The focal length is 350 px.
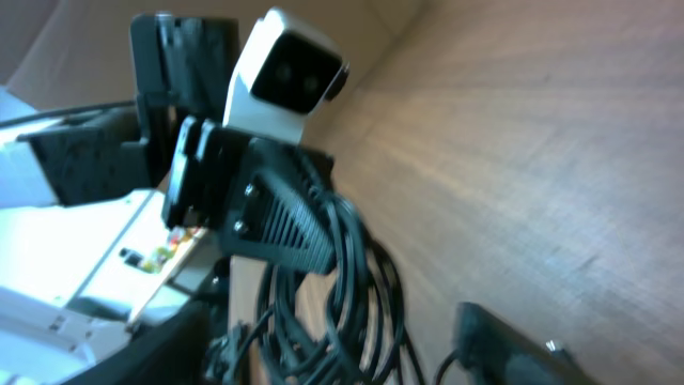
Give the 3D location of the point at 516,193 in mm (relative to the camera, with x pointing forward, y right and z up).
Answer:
(304, 157, -1)

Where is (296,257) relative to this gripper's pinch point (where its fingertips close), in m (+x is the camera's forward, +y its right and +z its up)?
(0.064, -0.019, 0.005)

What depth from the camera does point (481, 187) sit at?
0.341m

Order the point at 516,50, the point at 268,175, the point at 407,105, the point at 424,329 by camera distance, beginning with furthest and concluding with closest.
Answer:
the point at 407,105 > the point at 516,50 > the point at 424,329 > the point at 268,175

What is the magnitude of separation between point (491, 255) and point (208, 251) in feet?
8.039

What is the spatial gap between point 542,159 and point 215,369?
477mm

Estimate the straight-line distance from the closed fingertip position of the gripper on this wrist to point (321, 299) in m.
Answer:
0.362

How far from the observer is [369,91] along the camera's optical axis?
0.771 metres

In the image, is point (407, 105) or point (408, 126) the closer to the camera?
point (408, 126)

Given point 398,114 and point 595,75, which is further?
point 398,114

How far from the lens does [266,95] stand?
7.61 inches

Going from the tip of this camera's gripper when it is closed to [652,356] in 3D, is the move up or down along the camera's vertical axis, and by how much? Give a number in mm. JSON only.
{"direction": "down", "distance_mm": 51}

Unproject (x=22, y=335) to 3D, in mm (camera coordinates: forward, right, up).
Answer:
(311, -286, -130)

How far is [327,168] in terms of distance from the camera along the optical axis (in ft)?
0.654

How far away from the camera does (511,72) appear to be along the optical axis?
0.411m

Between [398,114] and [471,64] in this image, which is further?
[398,114]

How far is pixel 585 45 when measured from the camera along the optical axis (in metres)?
0.342

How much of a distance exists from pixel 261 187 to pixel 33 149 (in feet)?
0.583

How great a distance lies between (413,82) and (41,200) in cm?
54.0

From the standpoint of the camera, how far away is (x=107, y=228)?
249.4 cm

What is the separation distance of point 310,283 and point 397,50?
569 millimetres

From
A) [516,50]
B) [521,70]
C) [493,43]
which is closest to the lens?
[521,70]

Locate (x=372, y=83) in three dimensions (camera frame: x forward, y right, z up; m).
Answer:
(0.781, 0.077, 0.243)

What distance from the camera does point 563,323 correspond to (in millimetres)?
218

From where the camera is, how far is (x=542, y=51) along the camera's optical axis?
0.387 meters

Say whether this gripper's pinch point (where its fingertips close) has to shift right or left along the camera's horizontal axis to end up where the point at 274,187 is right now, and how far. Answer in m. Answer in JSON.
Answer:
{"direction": "left", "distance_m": 0.031}

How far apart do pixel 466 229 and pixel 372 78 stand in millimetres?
569
